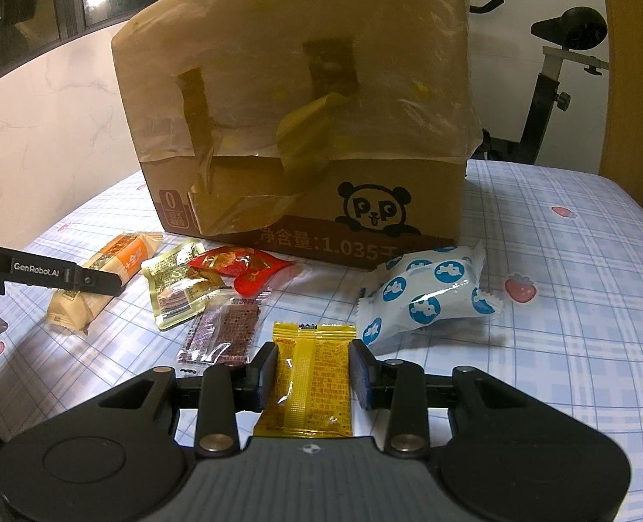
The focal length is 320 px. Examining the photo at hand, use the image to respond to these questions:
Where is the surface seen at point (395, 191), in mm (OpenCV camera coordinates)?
(47, -44, 198)

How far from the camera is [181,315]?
0.709 feet

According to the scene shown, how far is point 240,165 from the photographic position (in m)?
0.23

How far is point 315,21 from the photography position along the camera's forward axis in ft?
0.49

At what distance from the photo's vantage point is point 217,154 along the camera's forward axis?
0.764 ft

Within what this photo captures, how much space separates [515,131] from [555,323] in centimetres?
122.3

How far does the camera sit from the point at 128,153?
1.03 meters

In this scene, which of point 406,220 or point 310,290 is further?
point 310,290

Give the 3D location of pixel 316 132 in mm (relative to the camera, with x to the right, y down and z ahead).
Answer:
(-3, -72, 172)

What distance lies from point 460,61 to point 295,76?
0.323ft

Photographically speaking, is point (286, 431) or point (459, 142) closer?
point (286, 431)

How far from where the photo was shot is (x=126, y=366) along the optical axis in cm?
18.0

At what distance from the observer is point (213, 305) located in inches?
8.72

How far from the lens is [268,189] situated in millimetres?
229

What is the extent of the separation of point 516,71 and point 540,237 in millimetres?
1115

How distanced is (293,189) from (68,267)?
17.4cm

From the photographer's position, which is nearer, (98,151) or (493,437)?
(493,437)

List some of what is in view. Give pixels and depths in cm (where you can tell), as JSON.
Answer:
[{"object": "big cardboard box", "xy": [306, 133], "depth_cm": 17.0}, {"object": "yellow-green packet", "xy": [177, 281], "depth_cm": 25.0}, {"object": "red packet", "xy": [244, 268], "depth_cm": 24.7}, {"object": "exercise bike", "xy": [542, 104], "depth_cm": 70.3}, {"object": "yellow snack packet", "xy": [312, 381]}]
